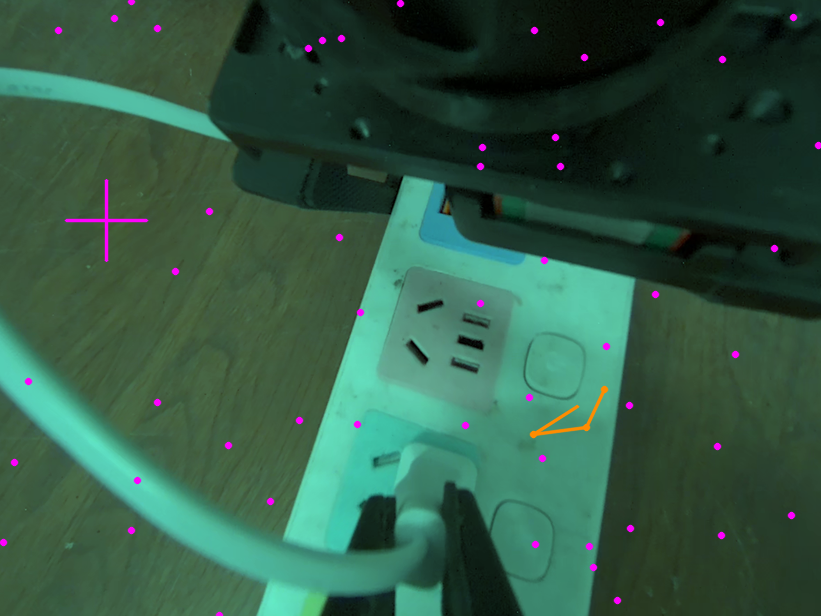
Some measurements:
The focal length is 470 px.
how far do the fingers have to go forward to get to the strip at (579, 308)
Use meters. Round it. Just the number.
0.06

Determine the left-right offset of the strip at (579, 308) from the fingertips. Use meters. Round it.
0.04 right

